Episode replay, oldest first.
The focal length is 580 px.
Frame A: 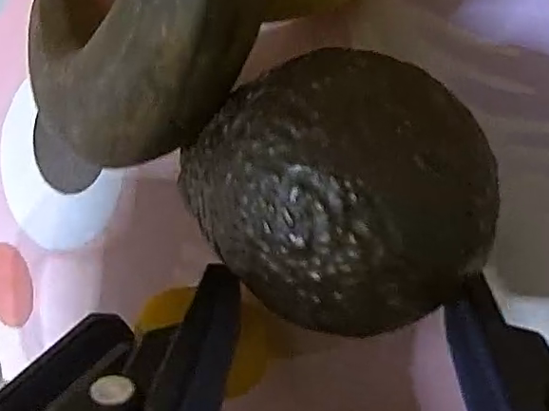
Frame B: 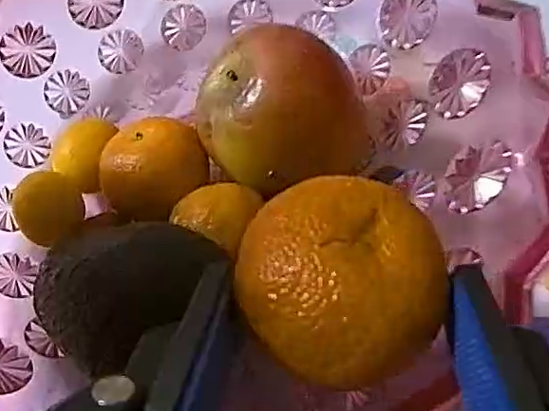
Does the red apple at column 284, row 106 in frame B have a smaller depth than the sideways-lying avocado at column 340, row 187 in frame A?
no
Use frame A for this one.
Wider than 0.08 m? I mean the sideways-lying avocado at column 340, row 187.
no
